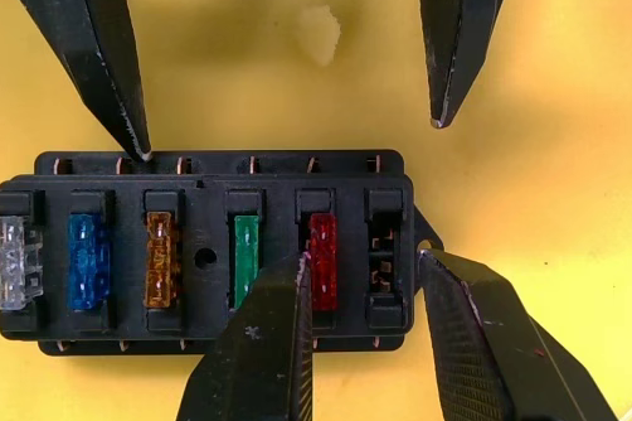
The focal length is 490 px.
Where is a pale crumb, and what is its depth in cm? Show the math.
Pixel: (317, 30)
Edge pixels: (318, 6), (318, 63)
Size in the image = 63 - 6 = 57 px
True size: about 1.7 cm
Depth = focal length * true size / size in the image = 490 * 1.7 / 57 = 14.6 cm
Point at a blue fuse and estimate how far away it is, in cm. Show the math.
Pixel: (88, 237)
Edge pixels: (89, 214), (89, 309)
Size in the image = 309 - 214 = 95 px
True size: about 2.1 cm
Depth = focal length * true size / size in the image = 490 * 2.1 / 95 = 10.8 cm
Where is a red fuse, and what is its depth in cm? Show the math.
Pixel: (324, 222)
Edge pixels: (322, 213), (324, 310)
Size in the image = sqrt((324 - 322)^2 + (310 - 213)^2) = 97 px
True size: about 2.2 cm
Depth = focal length * true size / size in the image = 490 * 2.2 / 97 = 11.1 cm
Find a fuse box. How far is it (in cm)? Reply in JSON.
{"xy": [125, 256], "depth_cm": 11.5}
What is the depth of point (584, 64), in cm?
14.7
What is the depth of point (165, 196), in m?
0.113
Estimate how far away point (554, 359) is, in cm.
6.5
